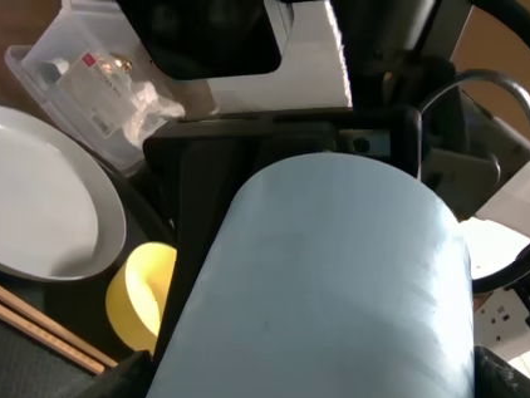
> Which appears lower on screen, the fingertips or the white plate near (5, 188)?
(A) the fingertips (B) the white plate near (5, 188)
(A) the fingertips
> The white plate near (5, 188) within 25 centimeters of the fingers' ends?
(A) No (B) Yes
(A) No
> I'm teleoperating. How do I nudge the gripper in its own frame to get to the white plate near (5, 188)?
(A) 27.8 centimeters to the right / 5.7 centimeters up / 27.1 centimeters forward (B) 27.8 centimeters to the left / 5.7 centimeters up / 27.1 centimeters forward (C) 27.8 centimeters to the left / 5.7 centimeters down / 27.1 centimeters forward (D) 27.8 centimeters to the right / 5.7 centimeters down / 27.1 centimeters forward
(C) 27.8 centimeters to the left / 5.7 centimeters down / 27.1 centimeters forward
